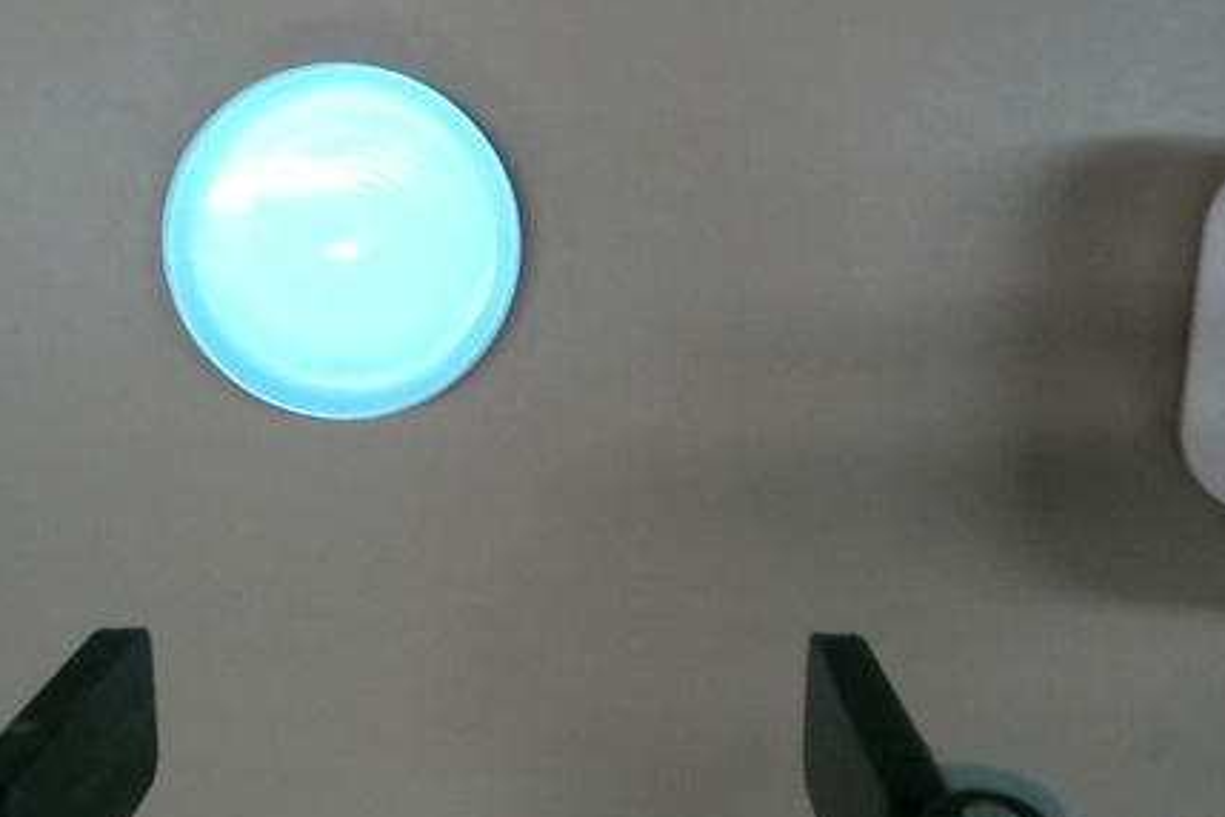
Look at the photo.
Operator: is the light blue plate over 10 centimetres wide
Return a boolean.
Robot: True
Operator: Checking: how far is the light blue plate from my camera right now, in cm? Roughly is fine. Don't use digits.
Robot: Fifty-nine centimetres
